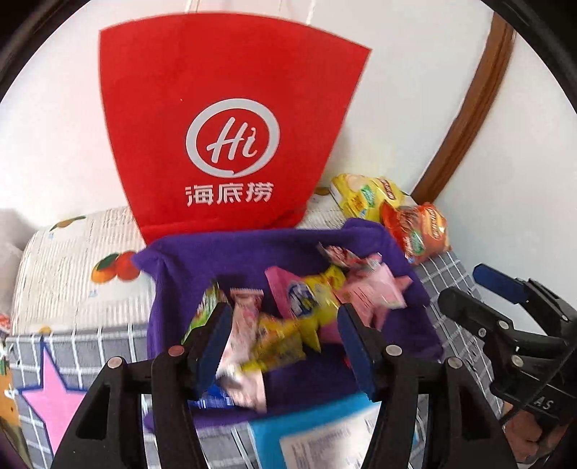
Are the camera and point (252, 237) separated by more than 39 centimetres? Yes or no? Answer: no
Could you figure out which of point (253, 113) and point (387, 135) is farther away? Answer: point (387, 135)
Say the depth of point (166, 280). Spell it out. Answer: twenty-one centimetres
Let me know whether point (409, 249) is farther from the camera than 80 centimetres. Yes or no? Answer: no
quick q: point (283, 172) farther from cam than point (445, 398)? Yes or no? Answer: yes
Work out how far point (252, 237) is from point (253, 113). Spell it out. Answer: fifteen centimetres
